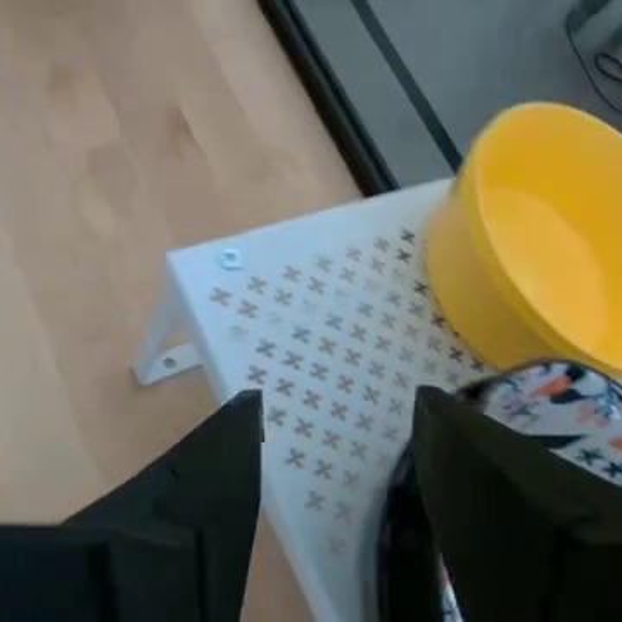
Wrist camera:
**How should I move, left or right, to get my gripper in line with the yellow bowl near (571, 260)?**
right

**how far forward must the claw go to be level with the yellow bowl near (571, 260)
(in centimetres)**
16.4cm

